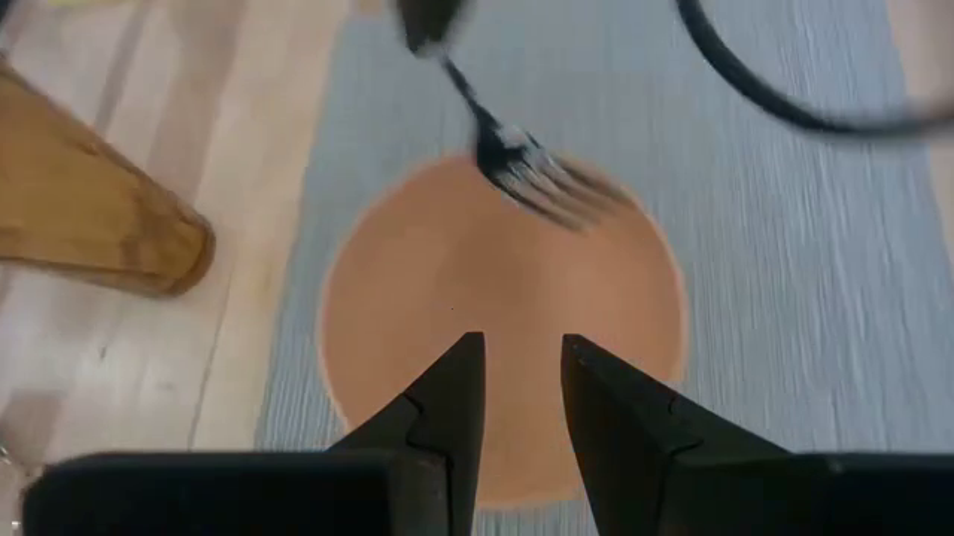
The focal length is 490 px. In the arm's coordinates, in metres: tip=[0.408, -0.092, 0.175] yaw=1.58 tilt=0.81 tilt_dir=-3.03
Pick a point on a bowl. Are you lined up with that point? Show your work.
Bowl: at (449, 283)
Spot straight below the gripper: (532, 427)
Offset right in the picture ≈ -0.042 m
Offset up in the picture ≈ 0.078 m
Picture right, in the arm's axes = (cos(yaw), sin(yaw)) = (cos(1.58), sin(1.58)) = (-0.009, 1.000)
Picture up, in the arm's axes = (-sin(yaw), cos(yaw)) = (-1.000, -0.009)
Move = offset right × picture right + offset up × picture up = -0.042 × (-0.009, 1.000) + 0.078 × (-1.000, -0.009) = (-0.078, -0.043) m
New position = tip + move = (0.408, -0.092) + (-0.078, -0.043) = (0.330, -0.135) m
Distance to move = √((-0.078)² + (-0.043)²) = 0.089 m
Lined up (within 0.02 m)? 0.089 ≥ 0.02, so no
